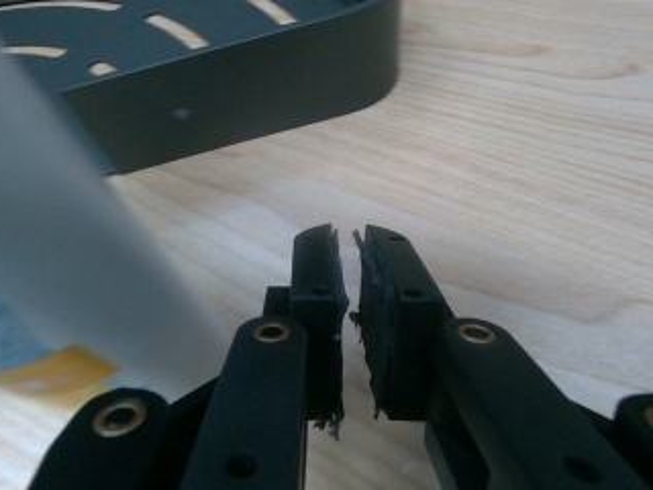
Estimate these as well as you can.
- Check whether the distance from the camera to the spot at (615, 131) is below 34 cm.
- yep
- Check: the spot at (621, 125) nearer than 31 cm to camera?
- yep
- Could you figure out which of the spot at (300, 225) and the spot at (572, 382) is farther away?
- the spot at (300, 225)
- How far is the spot at (533, 301) from me, looking through this camera?
- 12.9 cm
- In this image, is the spot at (147, 174) over 7.1 cm away from the camera?
- yep
- Roughly how far is the spot at (572, 382) from the spot at (621, 125) in the actual scene?
- 9.6 cm
- How far away does the spot at (407, 156) sit from the point where this was shot?
- 16.0 cm
